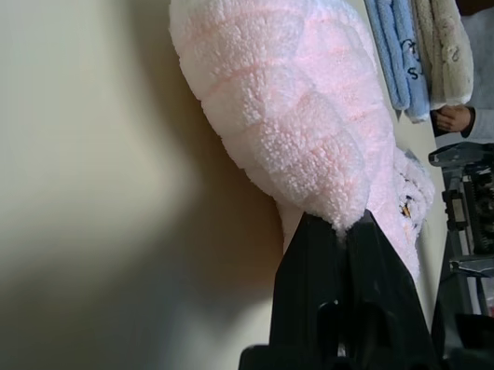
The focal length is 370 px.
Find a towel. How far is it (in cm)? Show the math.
Position in the image: (444, 44)
Opposite edges: (417, 33), (461, 23)
Size in the image = √((461 − 417)² + (33 − 23)²) = 45 px
Real size ≈ 4.3 cm
Distance = focal length × real size / size in the image = 370 × 4.3 / 45 = 35.4 cm
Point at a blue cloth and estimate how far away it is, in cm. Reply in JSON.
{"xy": [386, 1], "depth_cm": 37.1}
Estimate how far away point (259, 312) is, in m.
0.14
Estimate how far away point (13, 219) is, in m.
0.08
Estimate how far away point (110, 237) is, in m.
0.10
